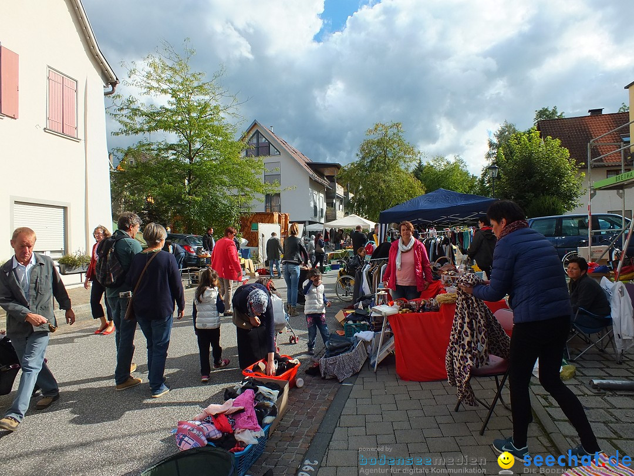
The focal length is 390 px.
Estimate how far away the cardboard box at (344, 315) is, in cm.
719.5
